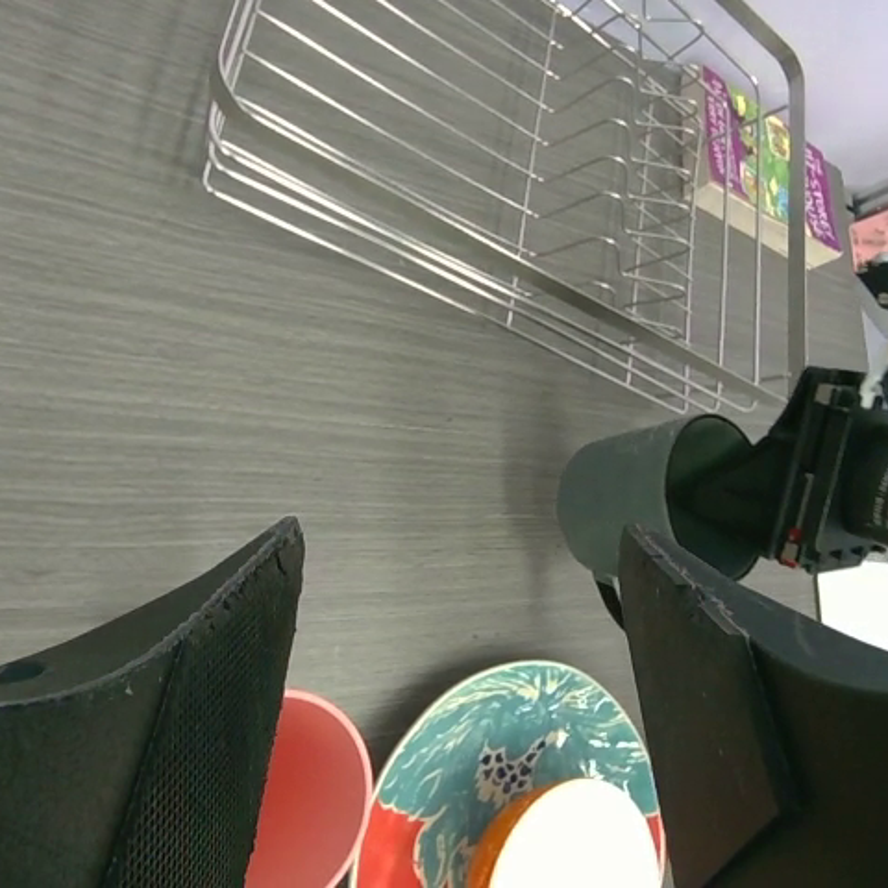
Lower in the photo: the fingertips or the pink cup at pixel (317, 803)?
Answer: The pink cup at pixel (317, 803)
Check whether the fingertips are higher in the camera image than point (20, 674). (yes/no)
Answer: Yes
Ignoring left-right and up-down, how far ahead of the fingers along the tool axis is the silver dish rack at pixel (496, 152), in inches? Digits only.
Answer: 16.1
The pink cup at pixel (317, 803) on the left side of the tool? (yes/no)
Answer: Yes
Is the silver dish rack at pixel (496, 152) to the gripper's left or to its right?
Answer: right
